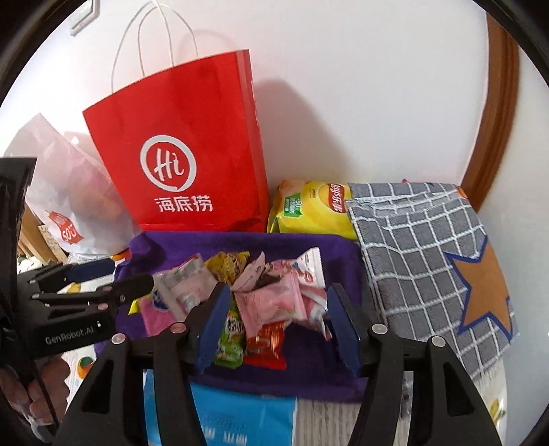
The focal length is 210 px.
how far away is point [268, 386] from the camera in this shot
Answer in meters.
I'd estimate 0.170 meters.
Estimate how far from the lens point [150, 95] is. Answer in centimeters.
About 15.6 centimeters from the camera.
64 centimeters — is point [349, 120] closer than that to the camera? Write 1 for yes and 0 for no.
1
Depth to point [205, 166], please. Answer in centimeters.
The camera is 22.9 centimeters from point [205, 166].
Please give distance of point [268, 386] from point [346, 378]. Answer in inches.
Approximately 3.1 inches.
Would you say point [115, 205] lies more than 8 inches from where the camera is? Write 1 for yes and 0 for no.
1
